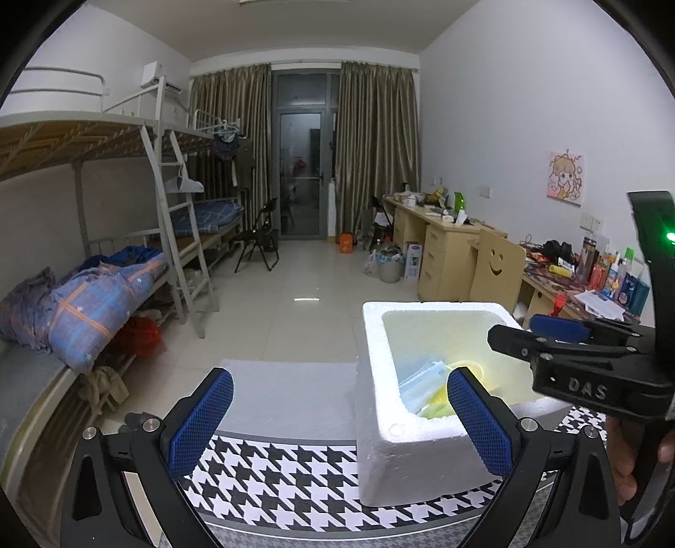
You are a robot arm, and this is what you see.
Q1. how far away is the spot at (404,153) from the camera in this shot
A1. 3211 millimetres

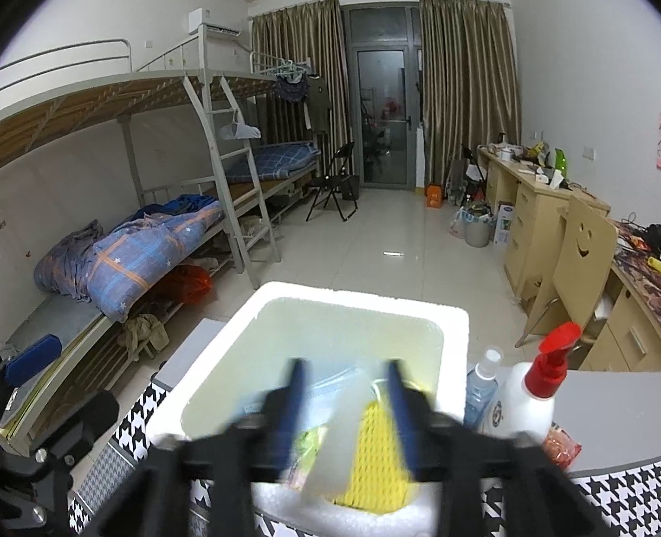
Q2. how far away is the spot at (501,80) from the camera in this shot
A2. 2345 millimetres

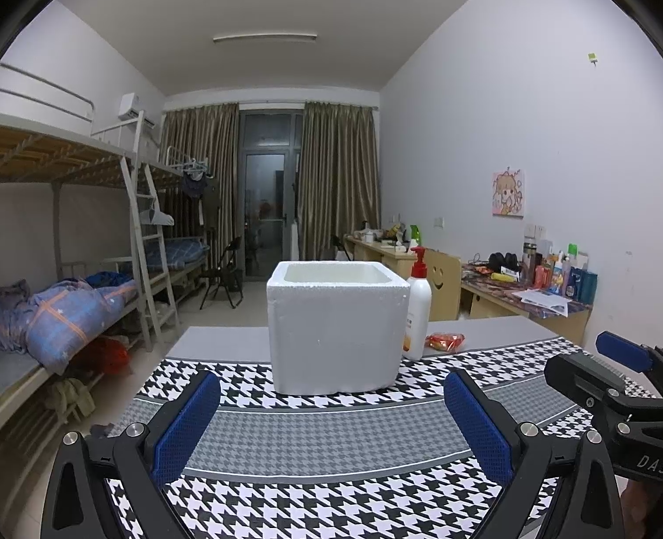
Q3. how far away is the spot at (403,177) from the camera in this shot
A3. 3075 millimetres

